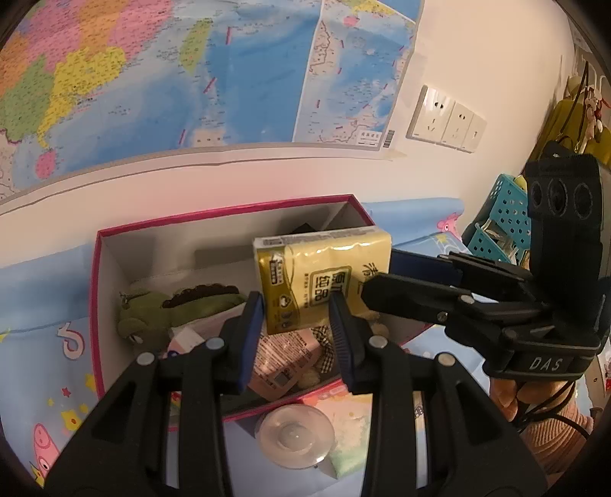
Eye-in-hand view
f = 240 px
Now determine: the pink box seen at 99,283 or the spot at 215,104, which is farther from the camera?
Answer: The spot at 215,104
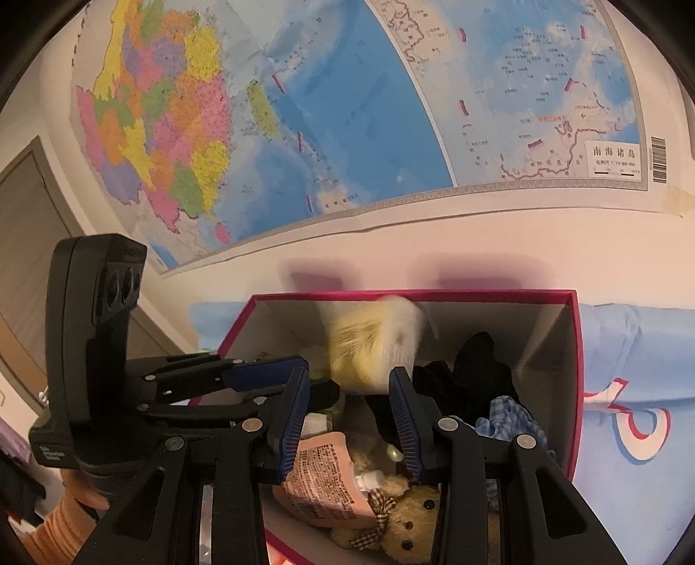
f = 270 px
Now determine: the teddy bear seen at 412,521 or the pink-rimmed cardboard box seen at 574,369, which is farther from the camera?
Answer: The teddy bear
